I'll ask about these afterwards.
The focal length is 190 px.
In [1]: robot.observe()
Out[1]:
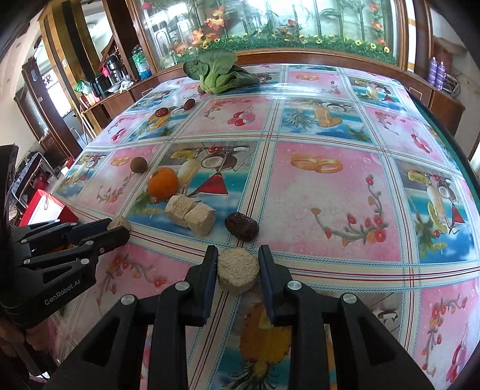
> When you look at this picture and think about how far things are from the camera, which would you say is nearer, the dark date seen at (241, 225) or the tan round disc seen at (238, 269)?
the tan round disc
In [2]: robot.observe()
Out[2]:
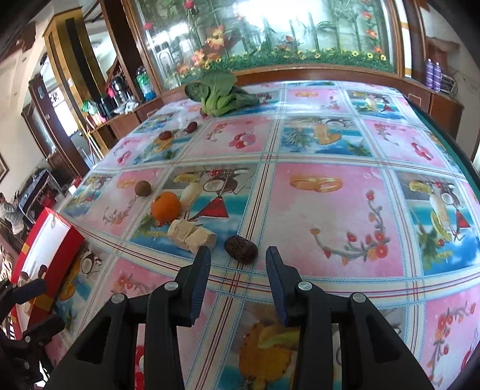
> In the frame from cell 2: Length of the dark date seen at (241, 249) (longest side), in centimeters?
2.6 cm
